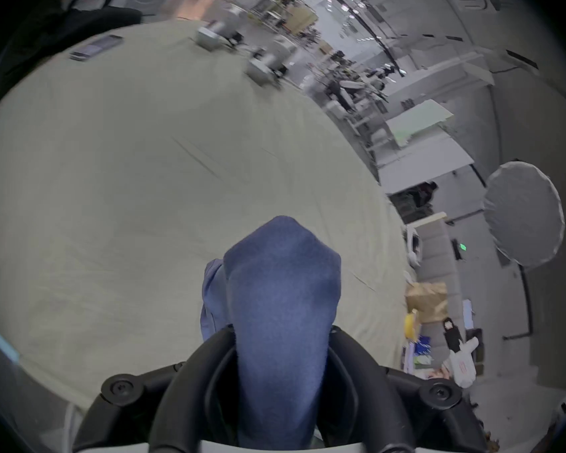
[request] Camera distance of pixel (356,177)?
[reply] 85.0 cm
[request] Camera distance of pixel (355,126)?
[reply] 358.5 cm
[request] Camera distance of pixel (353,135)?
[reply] 354.6 cm
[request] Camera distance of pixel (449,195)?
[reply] 599.8 cm
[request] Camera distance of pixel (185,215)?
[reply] 24.0 cm
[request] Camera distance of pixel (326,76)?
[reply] 414.2 cm
